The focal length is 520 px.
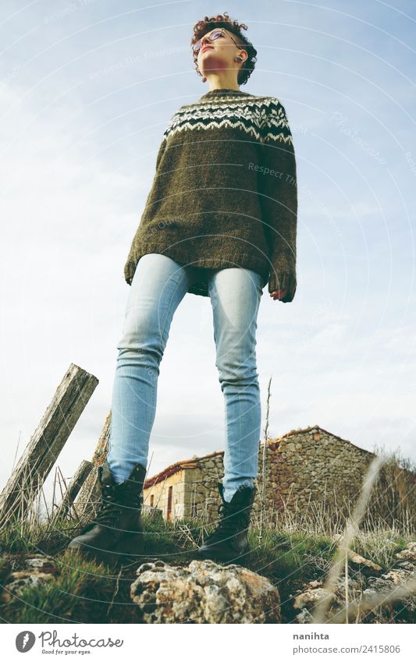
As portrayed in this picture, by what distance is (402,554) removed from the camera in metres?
2.98

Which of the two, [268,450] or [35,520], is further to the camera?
[268,450]

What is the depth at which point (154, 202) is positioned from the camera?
2.59 m

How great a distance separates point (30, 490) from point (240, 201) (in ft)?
5.57

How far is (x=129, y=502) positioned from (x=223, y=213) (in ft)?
4.47

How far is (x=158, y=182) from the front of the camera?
2.64 m

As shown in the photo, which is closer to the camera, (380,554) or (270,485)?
(380,554)

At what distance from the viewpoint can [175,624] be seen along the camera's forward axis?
175 cm

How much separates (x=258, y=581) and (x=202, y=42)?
108 inches

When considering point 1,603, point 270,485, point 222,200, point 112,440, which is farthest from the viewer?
point 270,485

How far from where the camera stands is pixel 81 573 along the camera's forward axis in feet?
5.81

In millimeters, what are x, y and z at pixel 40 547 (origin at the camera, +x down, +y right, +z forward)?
(859, -661, 2072)

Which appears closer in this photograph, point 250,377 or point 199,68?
point 250,377

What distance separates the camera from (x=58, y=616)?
1641 millimetres

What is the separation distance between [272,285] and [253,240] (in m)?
0.23

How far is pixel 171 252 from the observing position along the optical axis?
92.3 inches

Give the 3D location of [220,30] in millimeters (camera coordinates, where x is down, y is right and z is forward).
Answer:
(-1673, 70, 2916)

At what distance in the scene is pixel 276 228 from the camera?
8.47 feet

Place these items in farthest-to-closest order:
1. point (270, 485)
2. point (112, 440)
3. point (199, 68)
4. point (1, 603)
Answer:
point (270, 485) > point (199, 68) > point (112, 440) > point (1, 603)

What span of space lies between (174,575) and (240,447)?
1.97ft

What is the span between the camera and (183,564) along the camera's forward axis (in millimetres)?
2125

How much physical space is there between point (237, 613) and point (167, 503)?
41.2 ft

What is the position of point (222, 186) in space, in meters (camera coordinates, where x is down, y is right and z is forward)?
(-0.70, 0.07, 2.53)
